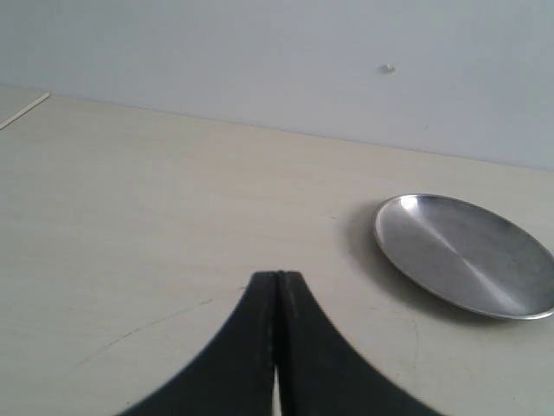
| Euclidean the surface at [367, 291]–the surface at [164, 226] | 8.5 in |
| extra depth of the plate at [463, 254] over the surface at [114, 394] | 7.4 in |
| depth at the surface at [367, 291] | 16.1 in |
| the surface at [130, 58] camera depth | 25.5 in |
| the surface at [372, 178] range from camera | 23.9 in |
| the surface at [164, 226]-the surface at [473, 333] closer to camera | the surface at [473, 333] |
